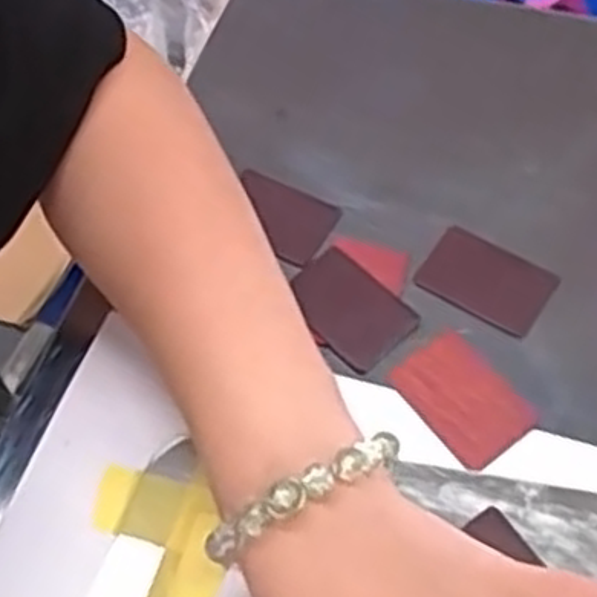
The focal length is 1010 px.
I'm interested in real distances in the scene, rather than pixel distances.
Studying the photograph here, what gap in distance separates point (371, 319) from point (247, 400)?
111 millimetres

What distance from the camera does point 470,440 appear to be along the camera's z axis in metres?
0.390

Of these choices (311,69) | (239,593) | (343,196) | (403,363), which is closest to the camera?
(239,593)

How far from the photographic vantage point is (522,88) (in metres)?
0.482

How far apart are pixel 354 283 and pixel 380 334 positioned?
0.026 m

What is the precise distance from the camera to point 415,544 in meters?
0.317

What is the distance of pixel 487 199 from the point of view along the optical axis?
448 millimetres

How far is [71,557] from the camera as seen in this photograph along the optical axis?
0.379m

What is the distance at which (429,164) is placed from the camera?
461 mm

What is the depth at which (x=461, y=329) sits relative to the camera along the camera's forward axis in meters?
0.417

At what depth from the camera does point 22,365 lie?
1.222 meters

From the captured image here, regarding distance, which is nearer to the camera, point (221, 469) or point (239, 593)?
point (221, 469)

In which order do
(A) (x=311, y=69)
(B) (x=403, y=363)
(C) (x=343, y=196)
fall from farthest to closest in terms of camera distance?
1. (A) (x=311, y=69)
2. (C) (x=343, y=196)
3. (B) (x=403, y=363)

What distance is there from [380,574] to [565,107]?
0.841ft

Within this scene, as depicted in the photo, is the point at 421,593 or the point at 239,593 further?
the point at 239,593

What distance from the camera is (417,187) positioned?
45.3cm

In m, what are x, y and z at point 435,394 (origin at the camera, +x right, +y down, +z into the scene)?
(0.053, 0.037, 0.400)

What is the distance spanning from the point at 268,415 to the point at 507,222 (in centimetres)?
17.1

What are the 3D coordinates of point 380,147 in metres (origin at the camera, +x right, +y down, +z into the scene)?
(0.038, -0.070, 0.468)

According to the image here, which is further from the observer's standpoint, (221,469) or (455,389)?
(455,389)

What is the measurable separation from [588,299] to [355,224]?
103 mm

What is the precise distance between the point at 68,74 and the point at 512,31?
0.799ft

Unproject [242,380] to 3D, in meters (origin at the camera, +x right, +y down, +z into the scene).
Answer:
(-0.018, 0.026, 0.326)
